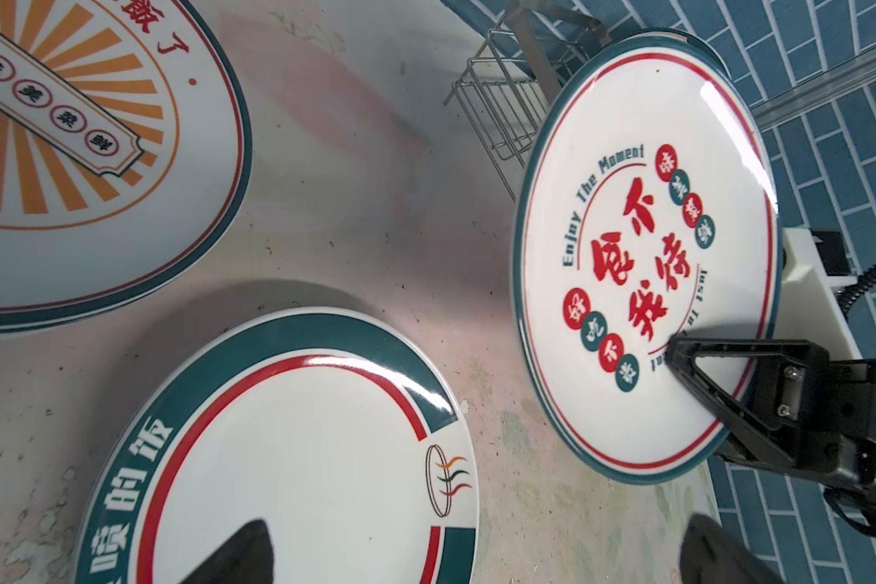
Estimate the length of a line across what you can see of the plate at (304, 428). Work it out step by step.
Physical span ≈ 20.0 cm
Edge pixels: (103, 472), (476, 472)
Apparent span = 476 − 103 = 373 px
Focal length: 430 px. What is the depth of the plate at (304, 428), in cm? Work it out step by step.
Distance = focal length × physical span ÷ apparent span = 430 × 20.0 ÷ 373 = 23.1 cm
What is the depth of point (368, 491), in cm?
26.5
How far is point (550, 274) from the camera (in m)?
0.176
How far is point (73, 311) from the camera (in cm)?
15.8
